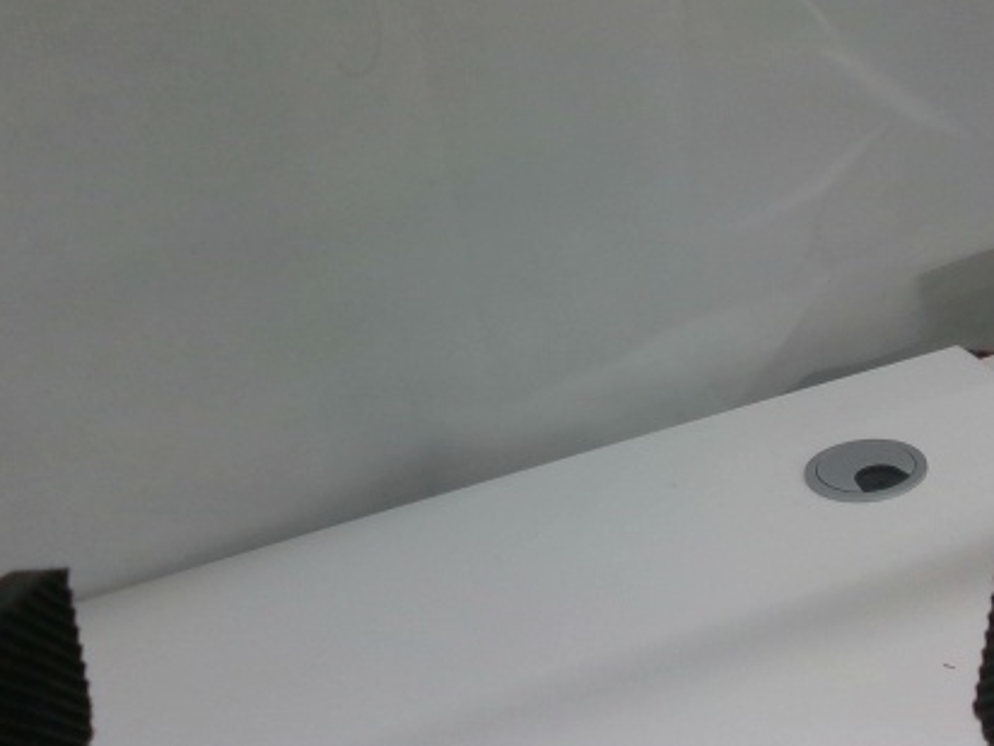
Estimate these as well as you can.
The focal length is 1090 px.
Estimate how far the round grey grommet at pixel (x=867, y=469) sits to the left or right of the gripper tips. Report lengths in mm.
right by 168
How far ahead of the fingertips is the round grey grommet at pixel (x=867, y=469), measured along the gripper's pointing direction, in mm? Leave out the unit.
367
